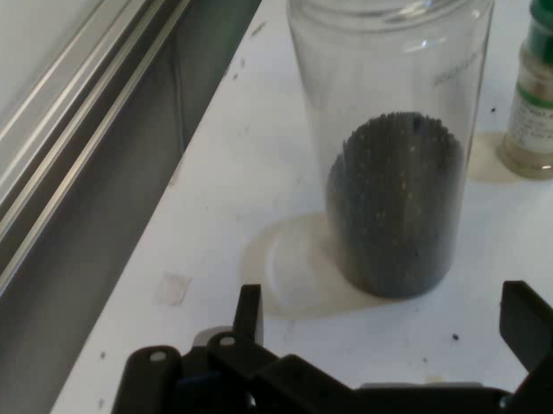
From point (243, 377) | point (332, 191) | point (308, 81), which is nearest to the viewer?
point (243, 377)

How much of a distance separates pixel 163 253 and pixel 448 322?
0.171 m

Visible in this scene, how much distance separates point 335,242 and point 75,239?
352 mm

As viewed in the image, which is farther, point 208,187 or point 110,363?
point 208,187

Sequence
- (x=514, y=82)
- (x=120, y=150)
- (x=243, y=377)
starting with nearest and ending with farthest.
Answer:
(x=243, y=377) → (x=514, y=82) → (x=120, y=150)

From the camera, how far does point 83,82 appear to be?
18.30 inches

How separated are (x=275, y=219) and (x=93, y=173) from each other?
11.63 inches

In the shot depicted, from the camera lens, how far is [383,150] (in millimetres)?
192

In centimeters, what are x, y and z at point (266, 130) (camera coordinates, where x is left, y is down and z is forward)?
(0.7, -5.4, 37.7)

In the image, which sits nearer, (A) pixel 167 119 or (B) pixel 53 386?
(B) pixel 53 386

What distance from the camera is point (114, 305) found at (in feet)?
1.046

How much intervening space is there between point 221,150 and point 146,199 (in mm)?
333

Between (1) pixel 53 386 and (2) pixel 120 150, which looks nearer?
(1) pixel 53 386

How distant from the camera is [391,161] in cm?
19.7

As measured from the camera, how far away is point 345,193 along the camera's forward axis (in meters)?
0.224

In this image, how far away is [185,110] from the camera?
741mm

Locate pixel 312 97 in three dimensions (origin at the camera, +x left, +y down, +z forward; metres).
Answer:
(-0.013, -0.039, 0.189)

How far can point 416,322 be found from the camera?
27.6cm

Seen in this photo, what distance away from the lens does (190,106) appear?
750 mm

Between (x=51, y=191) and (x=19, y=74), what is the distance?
11.7 centimetres

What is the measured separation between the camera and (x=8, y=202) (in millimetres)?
405

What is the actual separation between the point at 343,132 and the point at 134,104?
1.585 ft

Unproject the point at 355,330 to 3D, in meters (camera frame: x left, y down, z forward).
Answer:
(-0.041, 0.064, 0.280)
